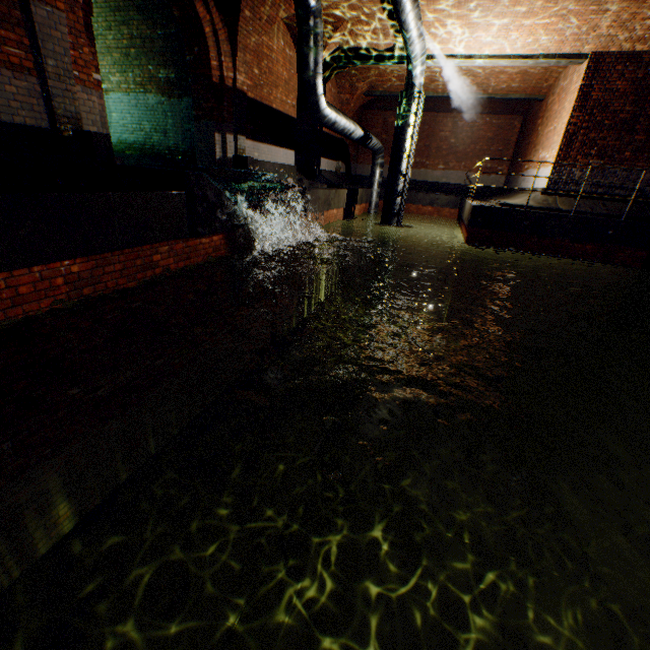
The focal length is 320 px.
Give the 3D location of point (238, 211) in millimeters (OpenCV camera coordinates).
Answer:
(-1698, -2214, 6355)

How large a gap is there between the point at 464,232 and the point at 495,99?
8159 millimetres

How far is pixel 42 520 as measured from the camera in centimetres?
401

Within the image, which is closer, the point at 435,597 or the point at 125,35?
the point at 435,597

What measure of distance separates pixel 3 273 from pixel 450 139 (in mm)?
22726

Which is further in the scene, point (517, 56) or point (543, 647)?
point (517, 56)

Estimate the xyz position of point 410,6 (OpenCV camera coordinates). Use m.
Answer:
(2.02, -7.49, 7.64)

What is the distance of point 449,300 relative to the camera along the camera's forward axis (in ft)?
38.5

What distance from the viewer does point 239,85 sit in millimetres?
8773

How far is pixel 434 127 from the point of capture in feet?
65.5

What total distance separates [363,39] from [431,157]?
1131cm

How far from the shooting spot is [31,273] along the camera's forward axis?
3.35 meters

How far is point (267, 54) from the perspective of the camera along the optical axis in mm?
10039

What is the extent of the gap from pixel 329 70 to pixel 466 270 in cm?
934

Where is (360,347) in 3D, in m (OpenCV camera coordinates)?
(1.26, 0.82, 11.67)

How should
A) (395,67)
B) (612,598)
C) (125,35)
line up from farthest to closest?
(395,67)
(125,35)
(612,598)

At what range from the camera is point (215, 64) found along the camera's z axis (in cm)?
814

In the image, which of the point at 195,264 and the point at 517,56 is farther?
the point at 517,56

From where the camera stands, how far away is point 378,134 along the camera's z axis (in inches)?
830

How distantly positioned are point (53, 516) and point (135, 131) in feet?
35.3

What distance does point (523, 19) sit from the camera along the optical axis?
8875mm

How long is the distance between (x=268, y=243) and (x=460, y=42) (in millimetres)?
9139

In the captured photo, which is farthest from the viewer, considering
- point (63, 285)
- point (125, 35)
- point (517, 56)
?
point (517, 56)
